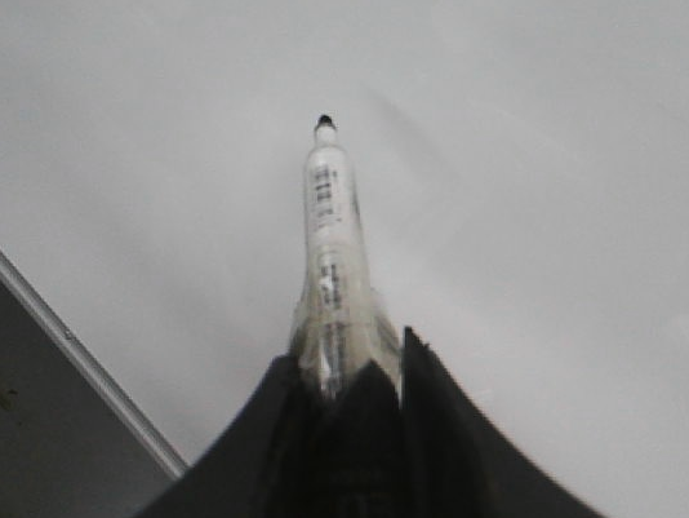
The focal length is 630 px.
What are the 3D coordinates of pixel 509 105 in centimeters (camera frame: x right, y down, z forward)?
(6.8, -6.3, 26.0)

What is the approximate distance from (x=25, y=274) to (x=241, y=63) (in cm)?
21.0

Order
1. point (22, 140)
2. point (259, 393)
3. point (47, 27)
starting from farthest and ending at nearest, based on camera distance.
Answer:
point (22, 140) → point (47, 27) → point (259, 393)

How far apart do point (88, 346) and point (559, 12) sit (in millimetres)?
312

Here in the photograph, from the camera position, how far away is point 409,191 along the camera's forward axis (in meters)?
0.258

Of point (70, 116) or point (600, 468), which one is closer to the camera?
point (600, 468)

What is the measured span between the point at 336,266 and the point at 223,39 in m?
0.176

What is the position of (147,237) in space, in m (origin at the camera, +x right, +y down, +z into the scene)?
(-0.102, -0.011, 0.329)

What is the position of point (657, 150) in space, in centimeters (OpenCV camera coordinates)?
(12.2, -4.2, 24.8)

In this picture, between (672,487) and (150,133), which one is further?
(150,133)

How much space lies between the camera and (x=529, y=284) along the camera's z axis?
24.6cm

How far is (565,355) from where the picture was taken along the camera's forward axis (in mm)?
240

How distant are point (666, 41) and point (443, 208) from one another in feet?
0.370

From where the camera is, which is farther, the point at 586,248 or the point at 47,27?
the point at 47,27

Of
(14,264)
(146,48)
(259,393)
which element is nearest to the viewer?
(259,393)

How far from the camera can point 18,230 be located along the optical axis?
381 millimetres

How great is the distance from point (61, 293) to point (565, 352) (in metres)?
0.287

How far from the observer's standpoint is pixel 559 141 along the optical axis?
254 millimetres

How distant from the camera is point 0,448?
100.4cm

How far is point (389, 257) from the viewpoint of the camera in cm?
25.4

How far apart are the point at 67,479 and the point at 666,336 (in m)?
0.969

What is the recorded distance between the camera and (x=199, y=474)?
0.258 feet

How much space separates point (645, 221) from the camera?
0.799 feet
